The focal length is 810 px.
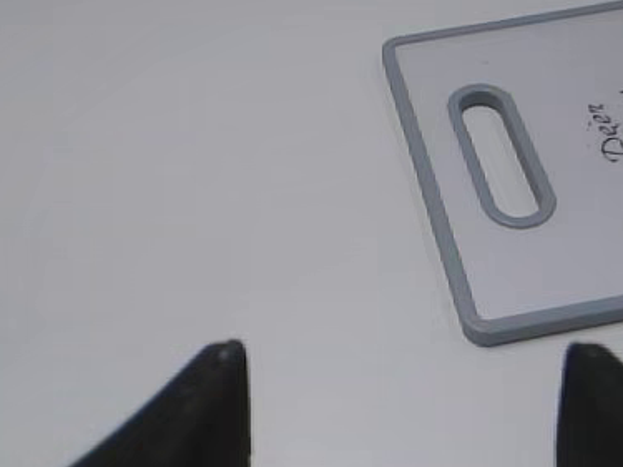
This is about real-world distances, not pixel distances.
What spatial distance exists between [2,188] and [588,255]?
32.4 centimetres

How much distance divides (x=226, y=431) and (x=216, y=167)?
0.371m

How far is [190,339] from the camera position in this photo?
0.404m

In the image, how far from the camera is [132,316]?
416mm

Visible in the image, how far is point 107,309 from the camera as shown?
42.0 centimetres

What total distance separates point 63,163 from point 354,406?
231mm

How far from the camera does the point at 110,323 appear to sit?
415 millimetres

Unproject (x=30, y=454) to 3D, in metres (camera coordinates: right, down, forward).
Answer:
(-0.121, 0.096, 0.378)

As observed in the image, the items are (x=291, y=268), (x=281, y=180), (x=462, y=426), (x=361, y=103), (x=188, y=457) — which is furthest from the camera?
(x=361, y=103)

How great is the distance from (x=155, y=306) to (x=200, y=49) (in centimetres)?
19.9

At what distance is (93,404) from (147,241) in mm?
92

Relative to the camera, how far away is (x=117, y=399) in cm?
38.9

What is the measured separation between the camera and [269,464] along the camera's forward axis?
0.361 meters

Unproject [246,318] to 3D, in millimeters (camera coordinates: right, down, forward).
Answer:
(-31, 41, 407)

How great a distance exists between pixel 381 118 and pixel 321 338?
0.152 metres

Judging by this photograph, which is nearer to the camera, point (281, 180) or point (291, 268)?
point (291, 268)

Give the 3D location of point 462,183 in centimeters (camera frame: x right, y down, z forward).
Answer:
(8.2, -2.7, 43.7)

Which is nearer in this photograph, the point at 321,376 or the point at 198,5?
the point at 321,376

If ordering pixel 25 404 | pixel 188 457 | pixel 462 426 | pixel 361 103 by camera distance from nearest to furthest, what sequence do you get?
pixel 188 457
pixel 462 426
pixel 25 404
pixel 361 103

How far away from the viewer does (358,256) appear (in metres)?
0.422

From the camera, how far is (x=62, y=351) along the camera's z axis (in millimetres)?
408

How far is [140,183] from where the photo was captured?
0.470 meters

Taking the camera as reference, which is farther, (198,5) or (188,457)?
(198,5)
